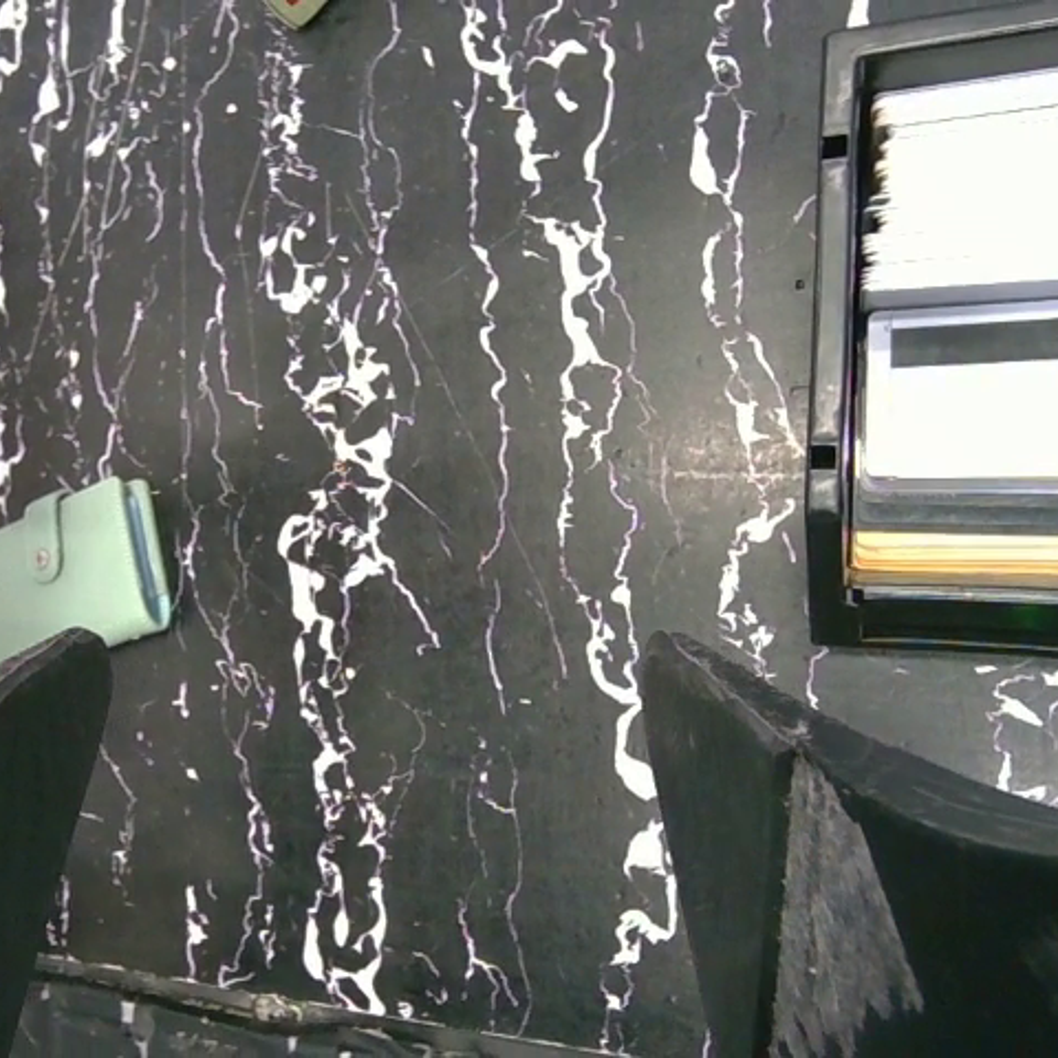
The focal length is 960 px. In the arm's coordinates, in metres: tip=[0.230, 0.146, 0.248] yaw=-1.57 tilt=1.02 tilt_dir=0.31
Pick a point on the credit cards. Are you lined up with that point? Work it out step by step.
Credit cards: at (1043, 395)
Going straight down, the gripper lands at: (668, 626)
Offset right in the picture ≈ 0.120 m
Offset up in the picture ≈ 0.070 m
Picture right, in the arm's axes = (cos(yaw), sin(yaw)) = (cos(-1.57), sin(-1.57)) = (0.001, -1.000)
Picture up, in the arm's axes = (-sin(yaw), cos(yaw)) = (1.000, 0.001)
Move = offset right × picture right + offset up × picture up = 0.120 × (0.001, -1.000) + 0.070 × (1.000, 0.001) = (0.070, -0.120) m
New position = tip + move = (0.230, 0.146) + (0.070, -0.120) = (0.300, 0.026) m
Distance to move = √(0.070² + (-0.120)²) = 0.139 m
Lined up (within 0.02 m)? 0.139 ≥ 0.02, so no
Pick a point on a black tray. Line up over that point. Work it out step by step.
Black tray: at (834, 331)
Going straight down, the gripper lands at: (668, 626)
Offset right in the picture ≈ 0.064 m
Offset up in the picture ≈ 0.084 m
Picture right, in the arm's axes = (cos(yaw), sin(yaw)) = (cos(-1.57), sin(-1.57)) = (0.001, -1.000)
Picture up, in the arm's axes = (-sin(yaw), cos(yaw)) = (1.000, 0.001)
Move = offset right × picture right + offset up × picture up = 0.064 × (0.001, -1.000) + 0.084 × (1.000, 0.001) = (0.084, -0.064) m
New position = tip + move = (0.230, 0.146) + (0.084, -0.064) = (0.314, 0.082) m
Distance to move = √(0.084² + (-0.064)²) = 0.106 m
Lined up before the move (within 0.02 m)? 0.106 ≥ 0.02, so no
